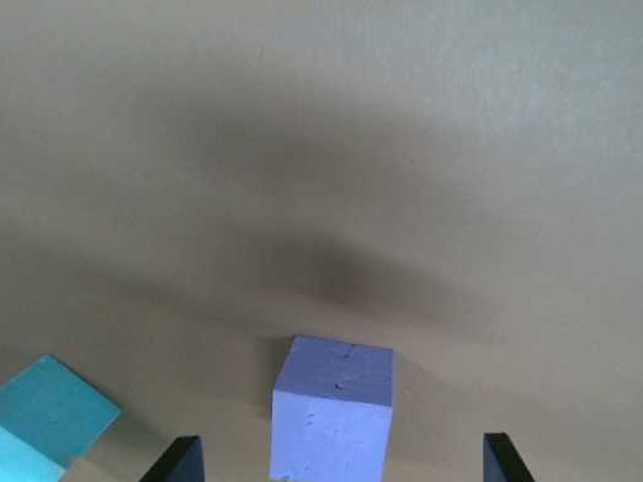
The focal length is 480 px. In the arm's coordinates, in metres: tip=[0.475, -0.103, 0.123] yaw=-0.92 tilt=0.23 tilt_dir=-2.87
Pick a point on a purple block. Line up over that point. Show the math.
Purple block: pixel (333, 388)
Going straight down, the gripper lands at: (373, 298)
Gap right in the picture ≈ -0.018 m
Gap up in the picture ≈ -0.032 m
Picture right, in the arm's axes = (cos(yaw), sin(yaw)) = (cos(-0.92), sin(-0.92)) = (0.606, -0.796)
Picture up, in the arm's axes = (-sin(yaw), cos(yaw)) = (0.796, 0.606)
Move = gap right * picture right + gap up * picture up = -0.018 * (0.606, -0.796) + (-0.032) * (0.796, 0.606) = (-0.036, -0.005) m
Target = tip + move = (0.475, -0.103) + (-0.036, -0.005) = (0.439, -0.108) m
Length of the move = sqrt((-0.036)^2 + (-0.005)^2) = 0.036 m
Lined up before the move (within 0.02 m)? 0.036 >= 0.02, so no
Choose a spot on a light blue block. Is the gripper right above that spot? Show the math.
Light blue block: pixel (46, 416)
Going straight down, the gripper lands at: (373, 298)
Gap right in the picture ≈ -0.197 m
Gap up in the picture ≈ -0.067 m
Picture right, in the arm's axes = (cos(yaw), sin(yaw)) = (cos(-0.92), sin(-0.92)) = (0.606, -0.796)
Picture up, in the arm's axes = (-sin(yaw), cos(yaw)) = (0.796, 0.606)
Move = gap right * picture right + gap up * picture up = -0.197 * (0.606, -0.796) + (-0.067) * (0.796, 0.606) = (-0.173, 0.116) m
Target = tip + move = (0.475, -0.103) + (-0.173, 0.116) = (0.302, 0.013) m
Length of the move = sqrt((-0.173)^2 + 0.116^2) = 0.208 m
Lined up (within 0.02 m)? 0.208 >= 0.02, so no
